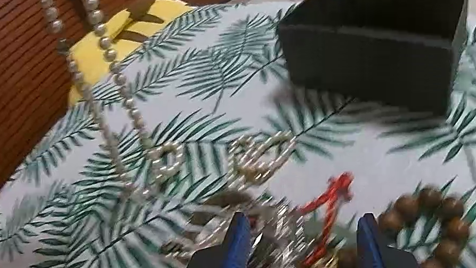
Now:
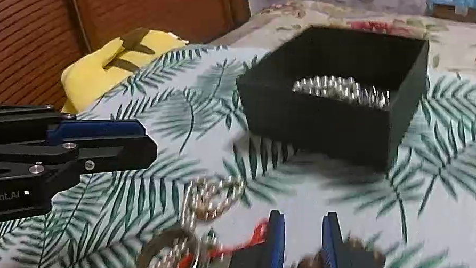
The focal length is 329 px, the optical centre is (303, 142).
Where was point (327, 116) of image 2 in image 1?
[379, 59]
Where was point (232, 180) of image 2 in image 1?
[280, 135]
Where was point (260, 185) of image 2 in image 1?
[312, 138]
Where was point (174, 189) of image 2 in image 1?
[214, 152]
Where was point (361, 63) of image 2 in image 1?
[402, 6]
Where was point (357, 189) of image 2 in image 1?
[418, 135]
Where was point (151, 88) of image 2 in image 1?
[170, 51]
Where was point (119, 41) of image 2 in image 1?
[125, 13]
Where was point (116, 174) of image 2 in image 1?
[144, 144]
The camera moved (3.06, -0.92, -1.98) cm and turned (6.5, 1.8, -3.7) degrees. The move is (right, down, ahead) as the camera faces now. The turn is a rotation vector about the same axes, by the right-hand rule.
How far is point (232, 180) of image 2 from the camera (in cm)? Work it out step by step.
Match in image 1: (280, 135)
Lens distortion: small
With the camera's turn undone = (280, 135) rotated by (-6.5, -1.8, 3.7) degrees = (269, 171)
Shift in x = 269 - 232 = 37 px
Pixels from centre = 269 - 303 = -34 px
Depth = (focal length × move right - pixels from centre × move ahead) / shift = (329 × 3.06 - (-34) × (-1.98)) / 37 = (1006.74 - 67.32) / 37 = 939.42 / 37 = 25.4 cm
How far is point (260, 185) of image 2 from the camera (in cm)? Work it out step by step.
Match in image 1: (312, 138)
Lens distortion: small
With the camera's turn undone = (312, 138) rotated by (-6.5, -1.8, 3.7) degrees = (301, 176)
Shift in x = 301 - 260 = 41 px
Pixels from centre = 301 - 303 = -2 px
Depth = (focal length × move right - pixels from centre × move ahead) / shift = (329 × 3.06 - (-2) × (-1.98)) / 41 = (1006.74 - 3.96) / 41 = 1002.78 / 41 = 24.5 cm
